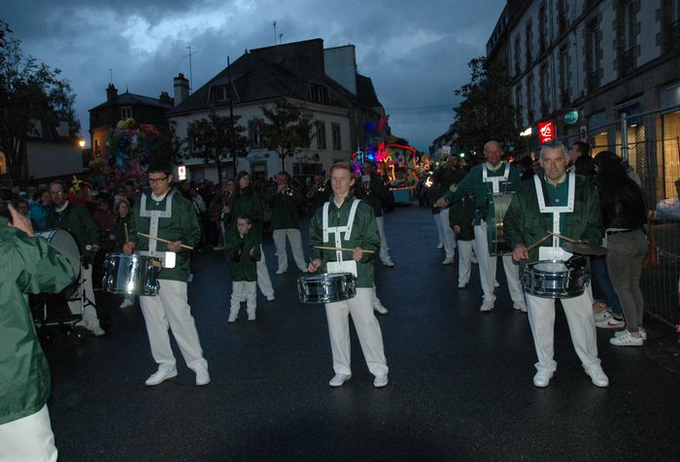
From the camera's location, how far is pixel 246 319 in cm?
825

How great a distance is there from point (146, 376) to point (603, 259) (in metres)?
5.29

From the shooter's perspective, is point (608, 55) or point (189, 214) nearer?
point (189, 214)

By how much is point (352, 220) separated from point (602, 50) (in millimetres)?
20075

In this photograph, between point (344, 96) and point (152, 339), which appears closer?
point (152, 339)

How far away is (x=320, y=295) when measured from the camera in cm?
479

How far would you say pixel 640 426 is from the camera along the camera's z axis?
13.3 ft

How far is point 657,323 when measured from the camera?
22.1ft

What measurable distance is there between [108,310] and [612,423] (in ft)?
26.3

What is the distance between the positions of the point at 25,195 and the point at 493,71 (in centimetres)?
1862

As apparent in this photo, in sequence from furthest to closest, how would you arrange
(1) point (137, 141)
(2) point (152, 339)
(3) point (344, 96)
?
(3) point (344, 96) > (1) point (137, 141) > (2) point (152, 339)

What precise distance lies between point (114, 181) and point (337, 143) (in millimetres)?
27770

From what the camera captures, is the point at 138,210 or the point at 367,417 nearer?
the point at 367,417

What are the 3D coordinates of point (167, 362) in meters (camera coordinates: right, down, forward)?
(-1.66, 1.27, 5.59)

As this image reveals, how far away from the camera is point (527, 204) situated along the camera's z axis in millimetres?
4969

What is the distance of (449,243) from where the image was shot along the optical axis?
12.4m

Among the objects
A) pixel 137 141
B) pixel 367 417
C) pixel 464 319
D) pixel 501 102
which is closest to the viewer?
pixel 367 417

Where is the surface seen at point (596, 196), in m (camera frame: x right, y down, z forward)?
(2.16, -0.29, 4.87)

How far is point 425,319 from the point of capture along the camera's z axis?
749 centimetres

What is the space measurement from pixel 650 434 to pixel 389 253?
9631 millimetres

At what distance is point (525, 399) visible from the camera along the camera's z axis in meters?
4.65

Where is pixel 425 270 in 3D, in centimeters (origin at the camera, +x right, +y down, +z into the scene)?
(171, 78, 1151)

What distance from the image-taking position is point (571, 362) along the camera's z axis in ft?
18.0
